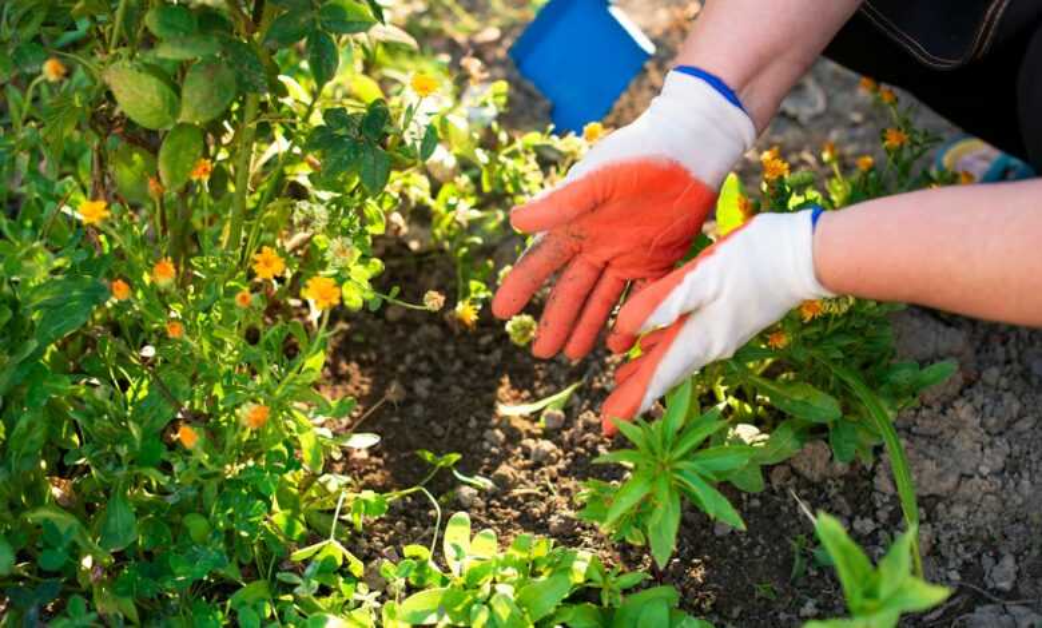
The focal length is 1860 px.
Along its longest axis, the gardening glove at (625, 211) measures 0.25 m.
The breadth of the gardening glove at (625, 211) is about 0.11 m.
The photo places the plant stem at (242, 171) at a depth of 1.38 m.
Side to side, the width of the plant stem at (242, 171) is about 0.01 m.
Of the green leaf at (844, 559) and the gardening glove at (625, 211), the more distant from the viewpoint is the gardening glove.
